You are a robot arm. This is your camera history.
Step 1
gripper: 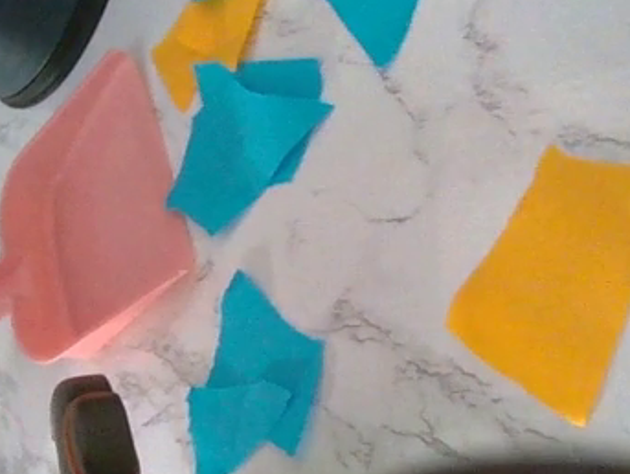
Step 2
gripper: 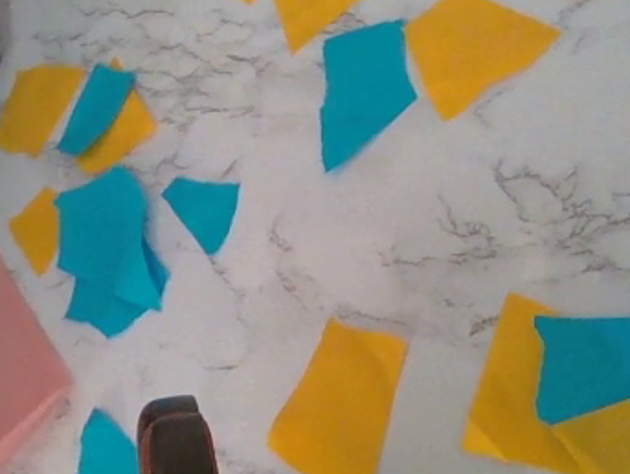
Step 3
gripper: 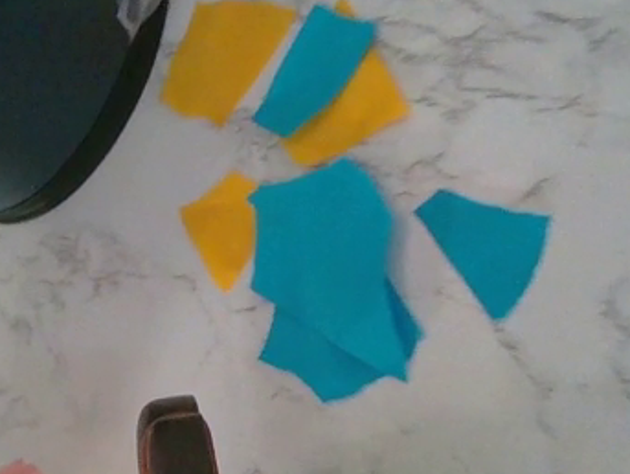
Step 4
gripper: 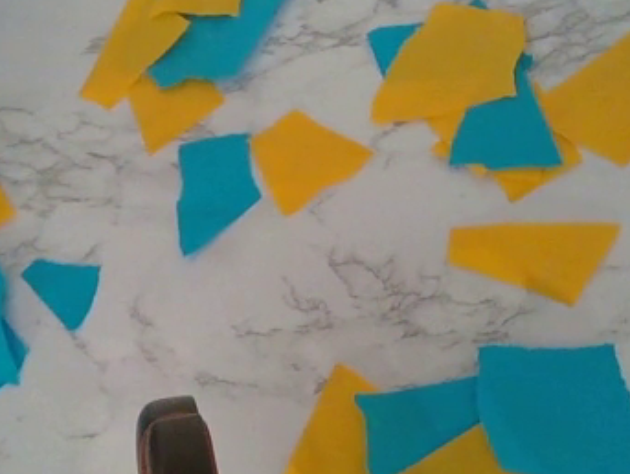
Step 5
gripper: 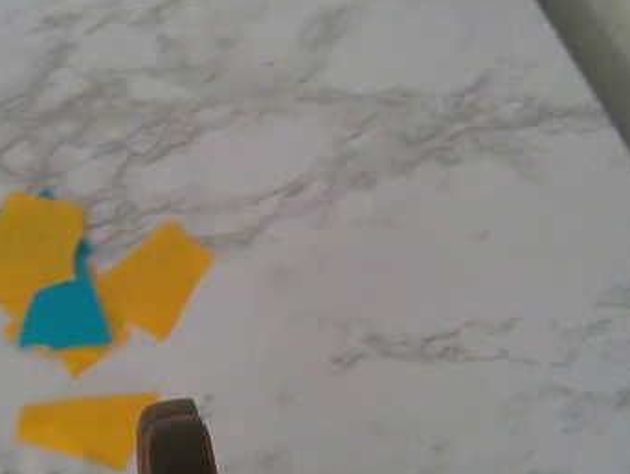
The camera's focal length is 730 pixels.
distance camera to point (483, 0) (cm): 49.8
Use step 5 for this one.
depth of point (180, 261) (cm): 38.2
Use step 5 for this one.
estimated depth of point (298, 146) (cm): 42.8
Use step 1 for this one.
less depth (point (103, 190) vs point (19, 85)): point (103, 190)
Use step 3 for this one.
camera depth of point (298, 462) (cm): 27.9
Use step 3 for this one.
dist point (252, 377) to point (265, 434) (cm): 2.4
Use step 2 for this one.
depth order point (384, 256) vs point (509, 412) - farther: point (384, 256)
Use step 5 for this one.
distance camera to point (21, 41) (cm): 45.6
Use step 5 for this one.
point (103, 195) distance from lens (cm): 40.0
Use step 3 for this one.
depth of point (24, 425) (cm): 38.2
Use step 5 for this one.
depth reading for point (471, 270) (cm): 39.2
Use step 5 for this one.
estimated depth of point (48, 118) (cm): 42.6
